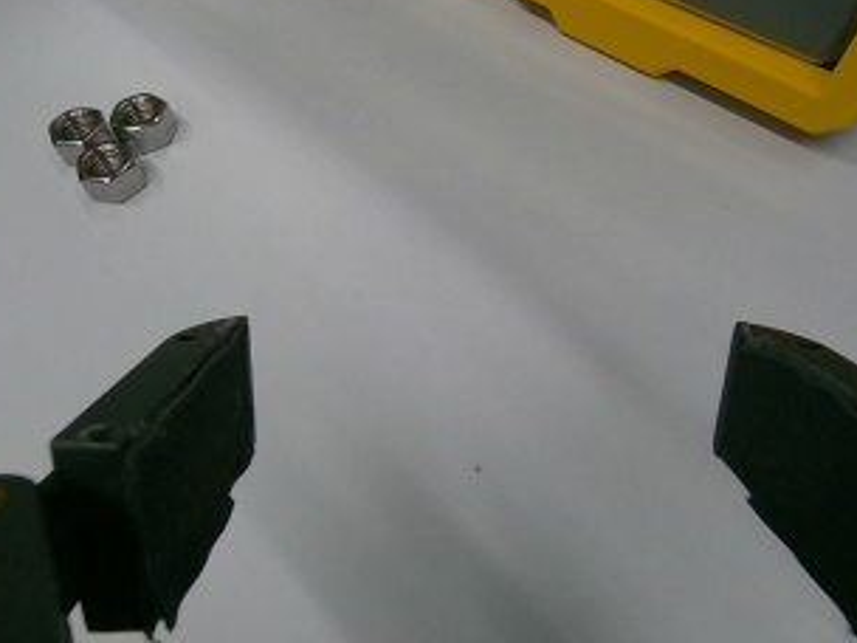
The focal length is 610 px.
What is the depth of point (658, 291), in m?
0.202
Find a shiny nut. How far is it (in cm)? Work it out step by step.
Position in the image: (80, 128)
Endpoints: (57, 145), (103, 117)
Span in the image = √((103 - 57)² + (145 - 117)²) = 54 px
Physical span ≈ 2.0 cm
Distance from the camera = focal length × physical span / span in the image = 610 × 2.0 / 54 = 22.6 cm
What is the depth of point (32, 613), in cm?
4.8
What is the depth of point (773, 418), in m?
0.085
